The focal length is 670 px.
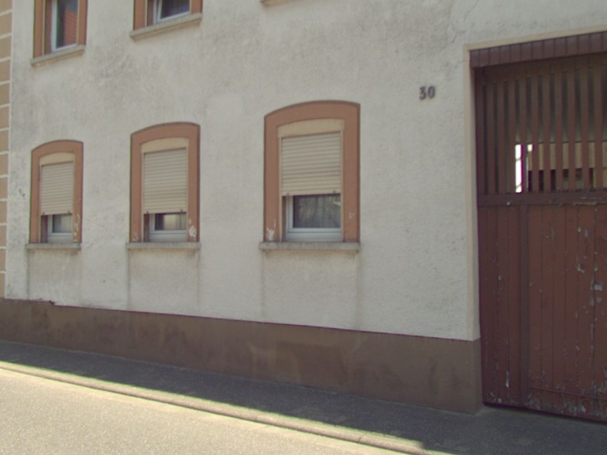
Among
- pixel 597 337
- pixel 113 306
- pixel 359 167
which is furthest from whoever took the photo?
pixel 113 306

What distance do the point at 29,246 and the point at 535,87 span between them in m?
7.01

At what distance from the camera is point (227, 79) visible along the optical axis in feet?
25.5

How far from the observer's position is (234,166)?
7.70 metres

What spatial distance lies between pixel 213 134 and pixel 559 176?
3.74 meters

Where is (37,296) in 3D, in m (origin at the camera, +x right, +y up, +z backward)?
(-3.92, -1.00, -9.42)

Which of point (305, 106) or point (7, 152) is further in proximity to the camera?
point (7, 152)

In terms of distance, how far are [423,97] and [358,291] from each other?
1963mm

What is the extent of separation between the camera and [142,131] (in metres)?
8.46

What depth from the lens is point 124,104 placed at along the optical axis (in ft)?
28.3

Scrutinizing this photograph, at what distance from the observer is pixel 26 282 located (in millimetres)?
9573

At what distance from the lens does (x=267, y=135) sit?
7.50 metres

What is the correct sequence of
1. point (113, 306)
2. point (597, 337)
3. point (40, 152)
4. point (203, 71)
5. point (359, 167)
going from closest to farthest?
point (597, 337) < point (359, 167) < point (203, 71) < point (113, 306) < point (40, 152)

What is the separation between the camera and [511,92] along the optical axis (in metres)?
7.92

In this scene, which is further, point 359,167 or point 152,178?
point 152,178

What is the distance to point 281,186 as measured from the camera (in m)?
7.43

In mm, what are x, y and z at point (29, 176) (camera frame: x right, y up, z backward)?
(-4119, 754, -9574)

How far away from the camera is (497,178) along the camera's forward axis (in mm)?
6649

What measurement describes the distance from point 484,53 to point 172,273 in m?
4.27

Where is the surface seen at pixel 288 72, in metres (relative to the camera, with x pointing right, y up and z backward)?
(-0.18, 1.67, -7.37)

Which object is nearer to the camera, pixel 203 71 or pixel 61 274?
pixel 203 71

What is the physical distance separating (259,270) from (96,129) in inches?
127

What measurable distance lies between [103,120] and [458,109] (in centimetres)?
480
